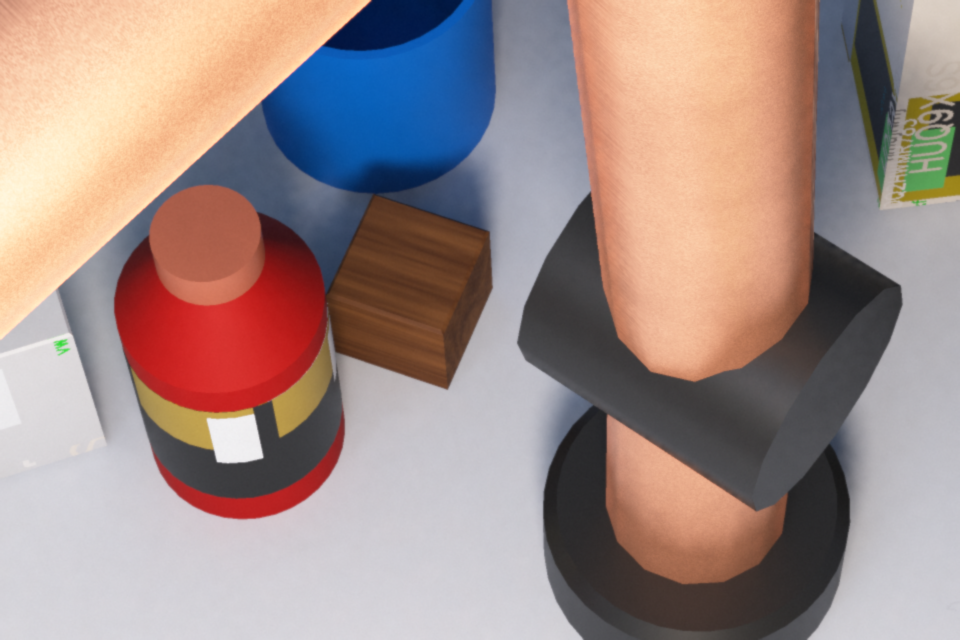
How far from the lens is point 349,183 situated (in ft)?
3.20

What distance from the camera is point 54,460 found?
3.069 ft

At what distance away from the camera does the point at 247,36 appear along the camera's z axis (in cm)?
46.6

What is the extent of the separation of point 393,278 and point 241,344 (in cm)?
8.6

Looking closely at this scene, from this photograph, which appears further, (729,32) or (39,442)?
(39,442)

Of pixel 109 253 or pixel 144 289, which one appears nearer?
pixel 144 289

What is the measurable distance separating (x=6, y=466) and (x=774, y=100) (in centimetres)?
36.6

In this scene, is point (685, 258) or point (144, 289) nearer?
point (685, 258)

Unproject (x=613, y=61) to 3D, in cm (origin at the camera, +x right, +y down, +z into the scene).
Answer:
(2.7, -5.2, 62.2)

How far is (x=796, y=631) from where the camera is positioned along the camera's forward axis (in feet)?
2.90

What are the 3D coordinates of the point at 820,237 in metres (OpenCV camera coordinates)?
(0.086, -0.021, 0.783)

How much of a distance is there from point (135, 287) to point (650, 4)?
0.30 meters

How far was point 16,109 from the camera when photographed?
1.492ft

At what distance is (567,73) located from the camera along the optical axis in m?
1.00

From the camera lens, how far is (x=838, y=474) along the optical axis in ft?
2.92

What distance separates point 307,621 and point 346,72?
0.530 ft

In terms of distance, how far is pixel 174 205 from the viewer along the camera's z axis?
83.8cm

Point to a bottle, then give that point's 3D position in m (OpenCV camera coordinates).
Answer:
(231, 355), at (-0.068, 0.010, 0.847)
